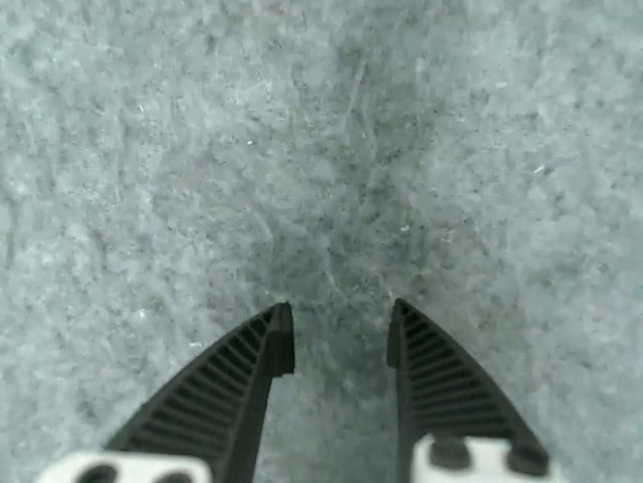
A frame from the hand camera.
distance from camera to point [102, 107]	0.15 m
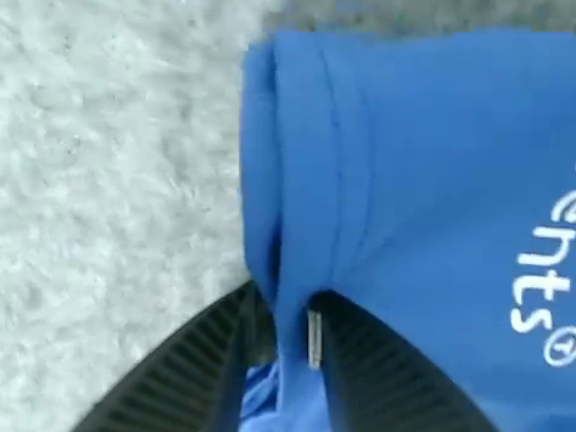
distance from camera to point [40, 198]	0.16 m
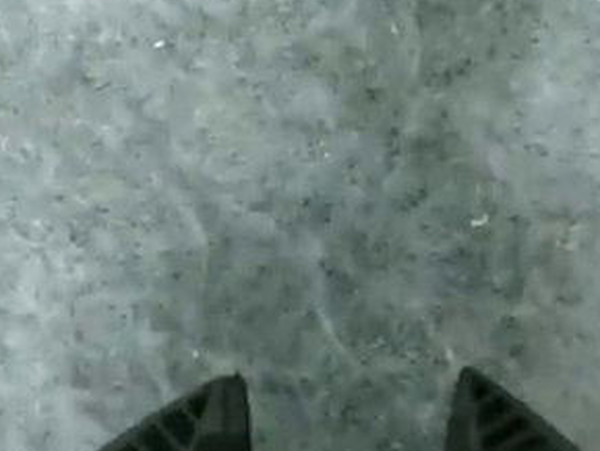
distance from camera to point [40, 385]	0.14 m
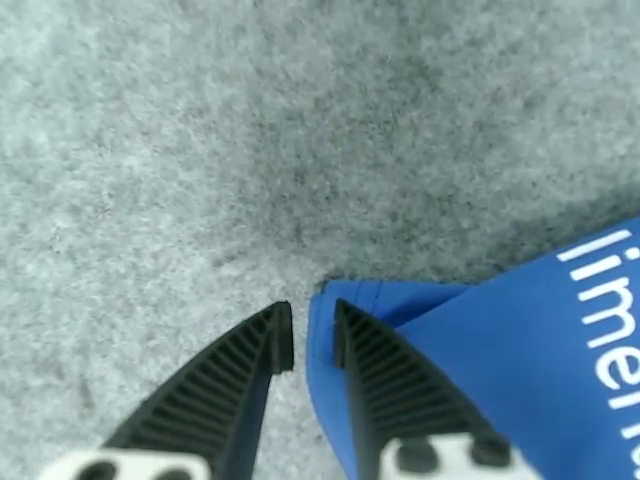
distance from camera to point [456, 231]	0.14 m
